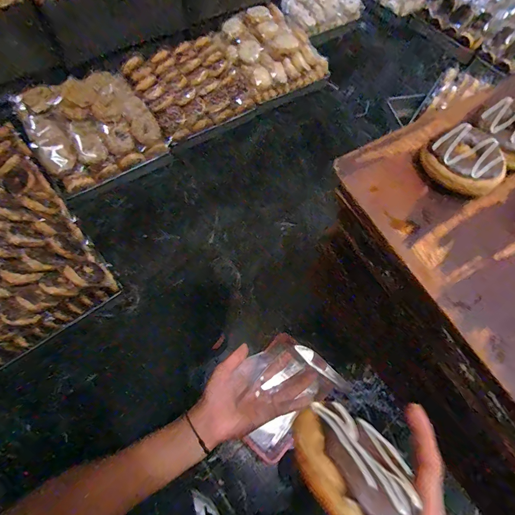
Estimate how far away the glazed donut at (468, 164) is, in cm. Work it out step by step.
Edges: (436, 183), (498, 141)
Physical size ≈ 9.3 cm
Size in pixels = √((498 - 436)² + (183 - 141)²) = 75 px
Focal length ≈ 320 px
Distance = focal length × physical size / size in pixels = 320 × 9.3 / 75 = 39.7 cm
